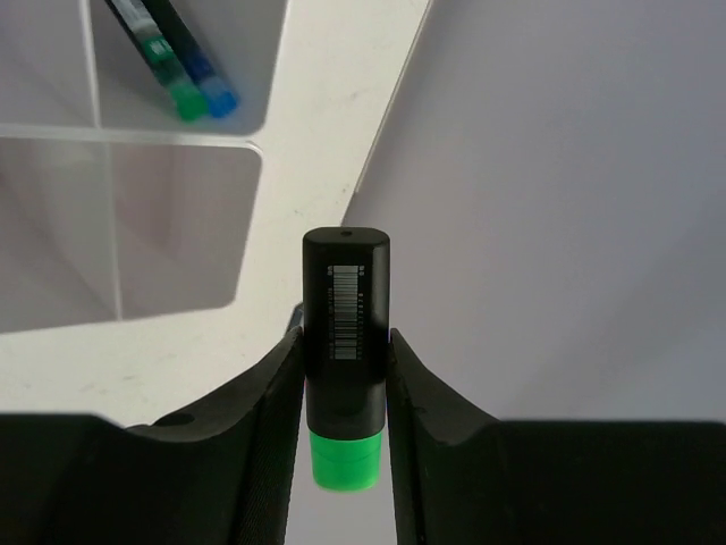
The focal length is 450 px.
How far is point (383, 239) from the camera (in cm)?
12.4
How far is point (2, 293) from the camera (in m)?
0.188
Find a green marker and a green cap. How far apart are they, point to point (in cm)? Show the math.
Green marker: at (140, 25), depth: about 13.5 cm
Green cap: at (346, 466), depth: about 14.2 cm
Offset across the image: about 15.1 cm
Depth offset = 14.2 - 13.5 = 0.7 cm
Distance = sqrt(offset across the image^2 + depth offset^2) = sqrt(15.1^2 + 0.7^2) = 15.1 cm
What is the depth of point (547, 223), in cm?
44.7
